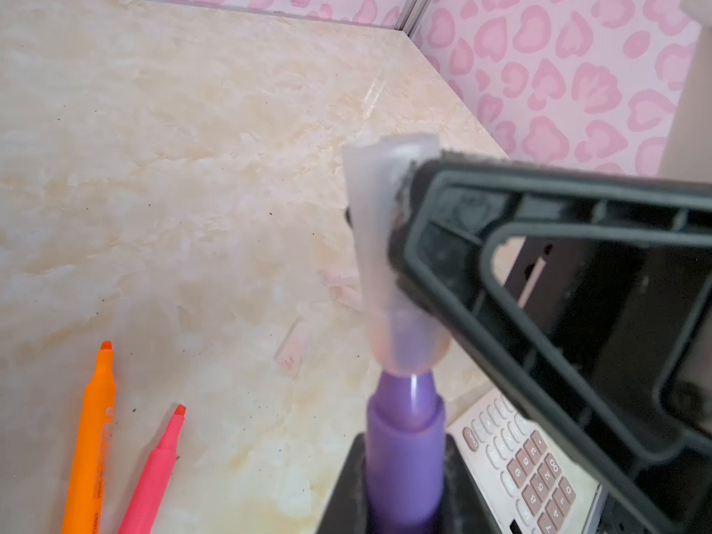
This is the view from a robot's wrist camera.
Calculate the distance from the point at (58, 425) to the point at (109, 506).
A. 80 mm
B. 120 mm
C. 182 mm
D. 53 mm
D. 53 mm
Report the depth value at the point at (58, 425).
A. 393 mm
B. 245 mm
B. 245 mm
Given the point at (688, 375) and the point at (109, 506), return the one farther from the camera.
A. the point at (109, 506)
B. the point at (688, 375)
A. the point at (109, 506)
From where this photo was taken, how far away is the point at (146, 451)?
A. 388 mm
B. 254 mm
B. 254 mm
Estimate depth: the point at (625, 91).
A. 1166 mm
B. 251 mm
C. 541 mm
C. 541 mm
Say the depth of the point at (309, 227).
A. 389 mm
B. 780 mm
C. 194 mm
A. 389 mm
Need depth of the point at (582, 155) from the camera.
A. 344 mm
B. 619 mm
B. 619 mm
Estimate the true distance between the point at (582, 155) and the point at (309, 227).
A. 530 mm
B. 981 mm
A. 530 mm
